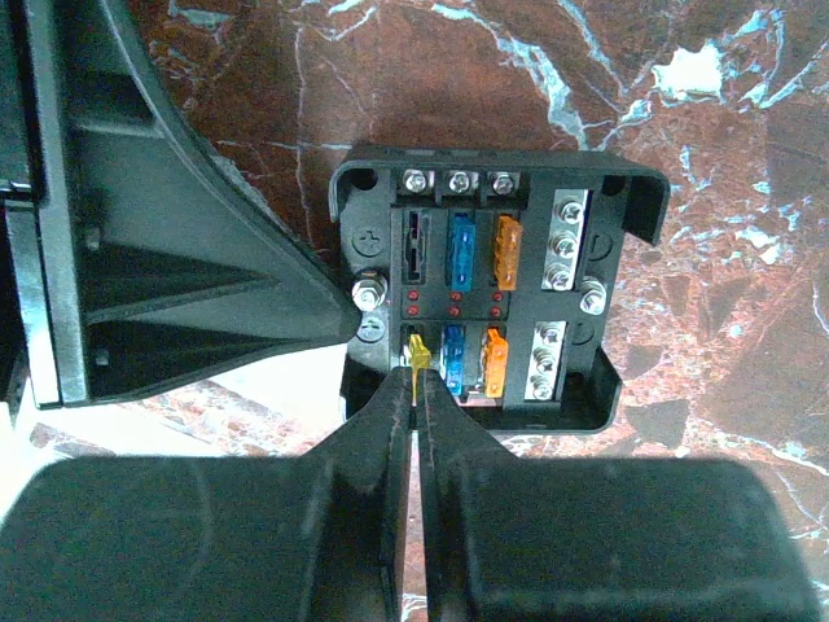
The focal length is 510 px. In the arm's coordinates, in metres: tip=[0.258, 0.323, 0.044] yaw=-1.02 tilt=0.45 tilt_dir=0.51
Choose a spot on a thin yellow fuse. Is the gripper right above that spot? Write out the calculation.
Thin yellow fuse: at (417, 354)
Where the gripper would land: (399, 357)
Error right in the image ≈ 0.006 m
Error up in the image ≈ 0.004 m
Image right, in the arm's axes = (cos(yaw), sin(yaw)) = (cos(-1.02), sin(-1.02)) = (0.523, -0.852)
Image up, in the arm's axes = (-sin(yaw), cos(yaw)) = (0.852, 0.523)
Move = error right * image right + error up * image up = 0.006 * (0.523, -0.852) + 0.004 * (0.852, 0.523) = (0.007, -0.003) m
New position = tip + move = (0.258, 0.323) + (0.007, -0.003) = (0.265, 0.320) m
Distance to move = sqrt(0.007^2 + (-0.003)^2) = 0.008 m
Lined up (within 0.02 m)? 0.008 < 0.02, so yes
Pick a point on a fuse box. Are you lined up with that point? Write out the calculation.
Fuse box: at (479, 302)
Where the gripper would land: (399, 357)
Error right in the image ≈ 0.025 m
Error up in the image ≈ 0.018 m
Image right, in the arm's axes = (cos(yaw), sin(yaw)) = (cos(-1.02), sin(-1.02)) = (0.523, -0.852)
Image up, in the arm's axes = (-sin(yaw), cos(yaw)) = (0.852, 0.523)
Move = error right * image right + error up * image up = 0.025 * (0.523, -0.852) + 0.018 * (0.852, 0.523) = (0.028, -0.012) m
New position = tip + move = (0.258, 0.323) + (0.028, -0.012) = (0.286, 0.311) m
Distance to move = sqrt(0.028^2 + (-0.012)^2) = 0.030 m
Lined up (within 0.02 m)? 0.030 >= 0.02, so no
